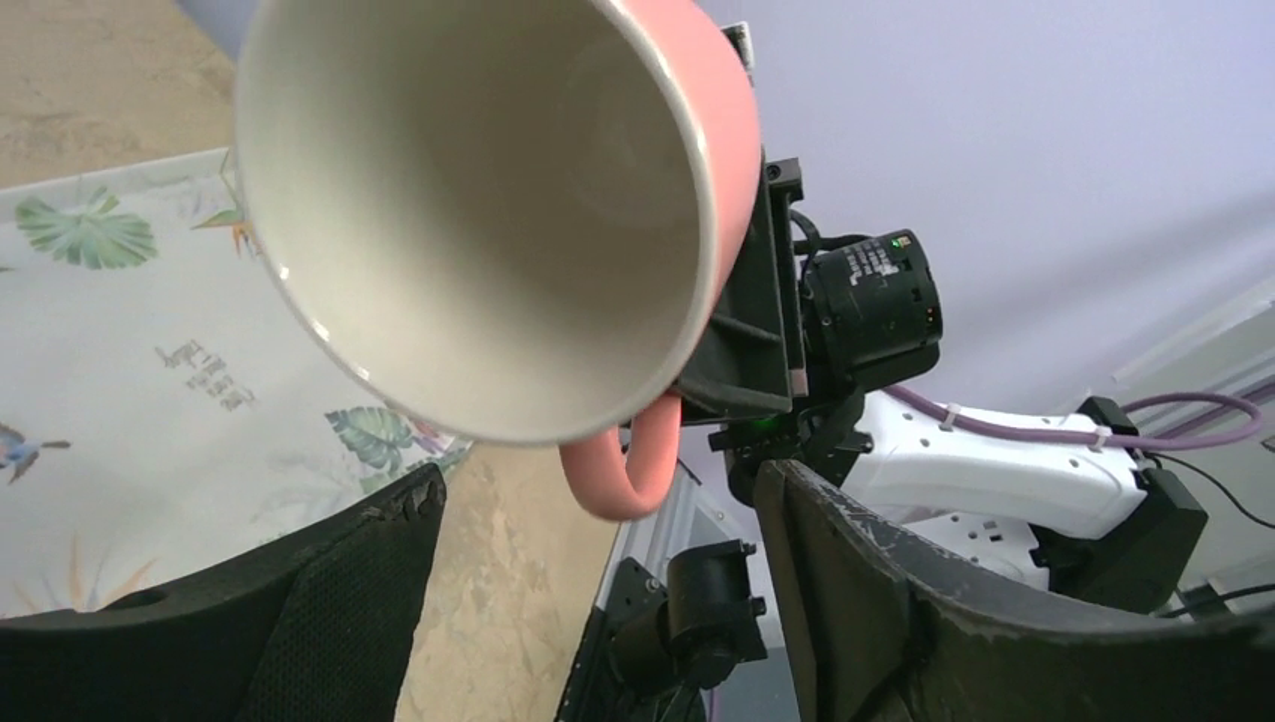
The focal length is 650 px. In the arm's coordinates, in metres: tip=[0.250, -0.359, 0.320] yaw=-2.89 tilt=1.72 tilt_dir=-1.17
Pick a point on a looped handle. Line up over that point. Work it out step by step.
Looped handle: pixel (621, 492)
Spot straight below the gripper: (613, 476)
Gap right in the picture: about -0.004 m
Gap up in the picture: about -0.013 m
Picture right, in the arm's axes = (cos(yaw), sin(yaw)) = (cos(-2.89), sin(-2.89)) = (-0.969, -0.249)
Picture up, in the arm's axes = (-sin(yaw), cos(yaw)) = (0.249, -0.969)
Move = gap right * picture right + gap up * picture up = -0.004 * (-0.969, -0.249) + (-0.013) * (0.249, -0.969) = (0.001, 0.014) m
Goal = tip + move = (0.250, -0.359) + (0.001, 0.014) = (0.251, -0.345) m
Length of the move = sqrt(0.001^2 + 0.014^2) = 0.014 m
Already lined up (within 0.02 m)? 0.014 < 0.02, so yes
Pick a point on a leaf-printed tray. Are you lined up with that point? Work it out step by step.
Leaf-printed tray: pixel (193, 435)
Spot straight below the gripper: (613, 476)
Gap right in the picture: about -0.083 m
Gap up in the picture: about 0.181 m
Picture right, in the arm's axes = (cos(yaw), sin(yaw)) = (cos(-2.89), sin(-2.89)) = (-0.969, -0.249)
Picture up, in the arm's axes = (-sin(yaw), cos(yaw)) = (0.249, -0.969)
Move = gap right * picture right + gap up * picture up = -0.083 * (-0.969, -0.249) + 0.181 * (0.249, -0.969) = (0.125, -0.155) m
Goal = tip + move = (0.250, -0.359) + (0.125, -0.155) = (0.375, -0.514) m
Length of the move = sqrt(0.125^2 + (-0.155)^2) = 0.199 m
Lined up (within 0.02 m)? 0.199 >= 0.02, so no
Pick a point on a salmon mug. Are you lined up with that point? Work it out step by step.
Salmon mug: pixel (498, 149)
Spot straight below the gripper: (613, 476)
Gap right in the picture: about -0.062 m
Gap up in the picture: about 0.037 m
Picture right, in the arm's axes = (cos(yaw), sin(yaw)) = (cos(-2.89), sin(-2.89)) = (-0.969, -0.249)
Picture up, in the arm's axes = (-sin(yaw), cos(yaw)) = (0.249, -0.969)
Move = gap right * picture right + gap up * picture up = -0.062 * (-0.969, -0.249) + 0.037 * (0.249, -0.969) = (0.069, -0.020) m
Goal = tip + move = (0.250, -0.359) + (0.069, -0.020) = (0.319, -0.379) m
Length of the move = sqrt(0.069^2 + (-0.020)^2) = 0.072 m
Lined up (within 0.02 m)? 0.072 >= 0.02, so no
